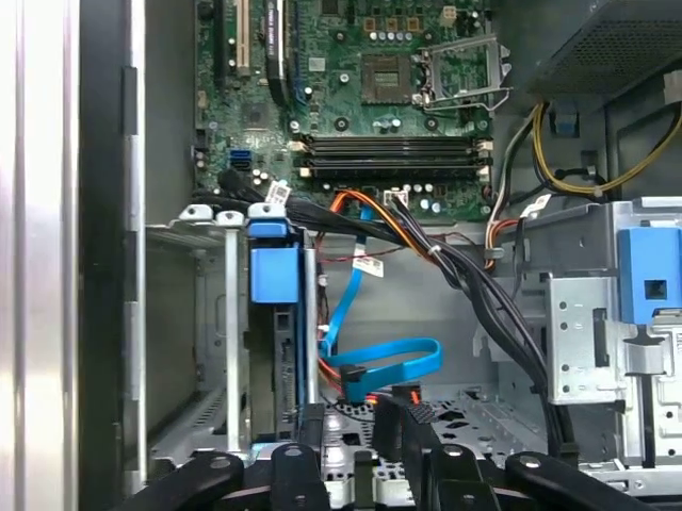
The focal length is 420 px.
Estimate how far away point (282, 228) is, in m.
0.200
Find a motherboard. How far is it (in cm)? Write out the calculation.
Position in the image: (327, 96)
Edges: (196, 107), (491, 112)
Size in pixels = √((491 - 196)² + (112 - 107)²) = 295 px
True size ≈ 24.5 cm
Depth = focal length × true size / size in pixels = 420 × 24.5 / 295 = 34.9 cm
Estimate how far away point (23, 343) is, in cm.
18.1
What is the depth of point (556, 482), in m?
0.099
